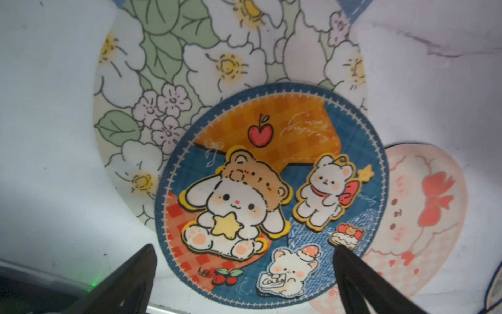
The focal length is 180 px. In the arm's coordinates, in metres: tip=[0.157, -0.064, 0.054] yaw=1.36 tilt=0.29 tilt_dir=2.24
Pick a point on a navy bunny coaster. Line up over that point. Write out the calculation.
Navy bunny coaster: at (272, 195)
Spot straight below the gripper: (239, 217)
Offset right in the image ≈ 0.024 m
Offset up in the image ≈ 0.014 m
Image right, in the arm's axes = (cos(yaw), sin(yaw)) = (cos(1.36), sin(1.36)) = (0.209, 0.978)
Image up, in the arm's axes = (-sin(yaw), cos(yaw)) = (-0.978, 0.209)
Move = offset right × image right + offset up × image up = 0.024 × (0.209, 0.978) + 0.014 × (-0.978, 0.209) = (-0.009, 0.026) m
Target = tip + move = (0.157, -0.064) + (-0.009, 0.026) = (0.148, -0.038) m
Distance to move = √((-0.009)² + 0.026²) = 0.028 m
Lined up already (within 0.02 m)? 0.028 ≥ 0.02, so no
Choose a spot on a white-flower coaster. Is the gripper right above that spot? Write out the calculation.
White-flower coaster: at (189, 67)
Spot straight below the gripper: (239, 217)
Offset right in the image ≈ -0.027 m
Offset up in the image ≈ 0.092 m
Image right, in the arm's axes = (cos(yaw), sin(yaw)) = (cos(1.36), sin(1.36)) = (0.209, 0.978)
Image up, in the arm's axes = (-sin(yaw), cos(yaw)) = (-0.978, 0.209)
Move = offset right × image right + offset up × image up = -0.027 × (0.209, 0.978) + 0.092 × (-0.978, 0.209) = (-0.096, -0.007) m
Target = tip + move = (0.157, -0.064) + (-0.096, -0.007) = (0.061, -0.071) m
Distance to move = √((-0.096)² + (-0.007)²) = 0.096 m
Lined up (within 0.02 m)? 0.096 ≥ 0.02, so no
